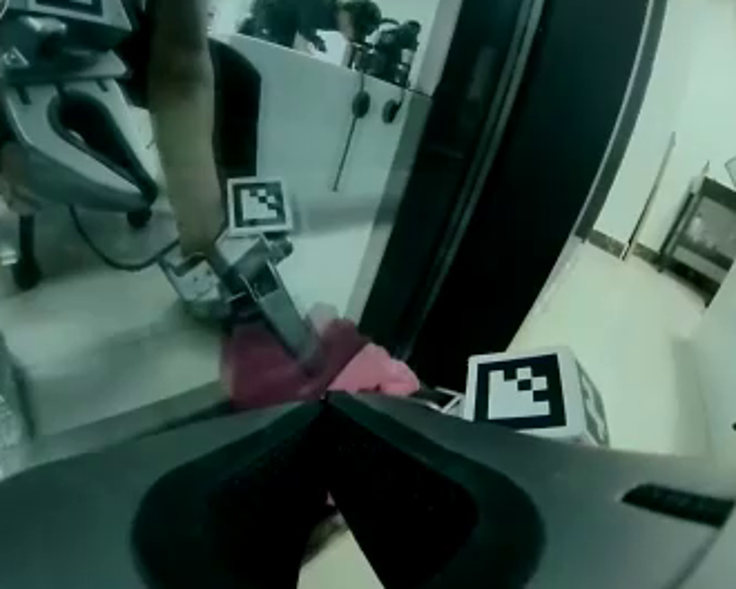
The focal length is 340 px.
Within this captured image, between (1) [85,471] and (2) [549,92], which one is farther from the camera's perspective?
(2) [549,92]

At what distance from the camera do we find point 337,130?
1.092 metres

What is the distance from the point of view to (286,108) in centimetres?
87.7

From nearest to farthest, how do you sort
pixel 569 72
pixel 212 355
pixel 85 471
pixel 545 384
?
pixel 85 471 < pixel 545 384 < pixel 569 72 < pixel 212 355

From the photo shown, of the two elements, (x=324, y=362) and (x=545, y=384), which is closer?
(x=545, y=384)

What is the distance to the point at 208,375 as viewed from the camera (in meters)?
0.540

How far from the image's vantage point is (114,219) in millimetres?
769

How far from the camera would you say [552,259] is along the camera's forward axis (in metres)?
0.317

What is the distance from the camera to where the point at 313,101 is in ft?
3.071

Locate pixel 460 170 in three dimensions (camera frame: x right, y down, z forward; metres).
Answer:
(0.100, -0.128, 0.336)

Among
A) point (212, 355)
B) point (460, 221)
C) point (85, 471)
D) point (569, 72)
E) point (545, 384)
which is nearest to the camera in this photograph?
point (85, 471)

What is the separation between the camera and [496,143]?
1.005ft

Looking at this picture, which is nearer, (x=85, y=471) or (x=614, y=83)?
(x=85, y=471)

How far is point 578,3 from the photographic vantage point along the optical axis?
0.213 meters

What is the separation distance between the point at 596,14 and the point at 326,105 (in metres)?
0.935

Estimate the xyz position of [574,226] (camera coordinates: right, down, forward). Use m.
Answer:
(0.198, -0.058, 0.297)

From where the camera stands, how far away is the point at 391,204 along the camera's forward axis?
398 millimetres

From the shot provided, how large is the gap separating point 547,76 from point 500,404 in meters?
0.283

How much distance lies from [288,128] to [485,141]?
0.799 meters

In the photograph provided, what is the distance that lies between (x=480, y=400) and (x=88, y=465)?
20.1 centimetres

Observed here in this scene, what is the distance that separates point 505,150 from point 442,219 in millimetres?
99

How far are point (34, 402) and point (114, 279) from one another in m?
0.329

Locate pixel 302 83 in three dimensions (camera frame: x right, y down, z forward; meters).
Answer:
(-0.187, -0.630, 0.867)
